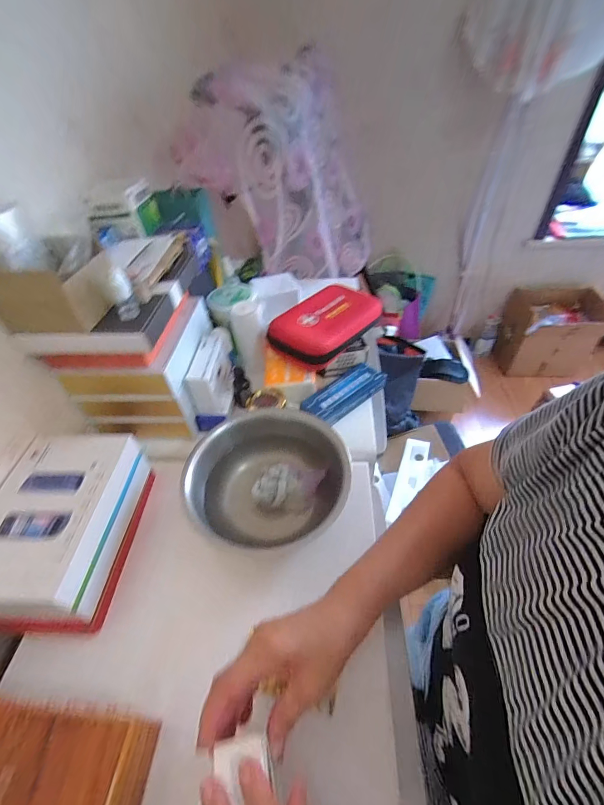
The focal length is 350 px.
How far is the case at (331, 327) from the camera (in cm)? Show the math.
Opposite edges: (283, 355), (364, 291)
Physical span ~ 18.5 cm
Span in the image = sqrt((364 - 283)**2 + (355 - 291)**2) = 103 px
Depth = focal length * physical span / span in the image = 350 * 18.5 / 103 = 62.9 cm
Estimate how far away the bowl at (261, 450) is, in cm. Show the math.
Opposite edges: (181, 478), (351, 478)
Physical span ~ 23.1 cm
Span in the image = 351 - 181 = 170 px
Depth = focal length * physical span / span in the image = 350 * 23.1 / 170 = 47.6 cm
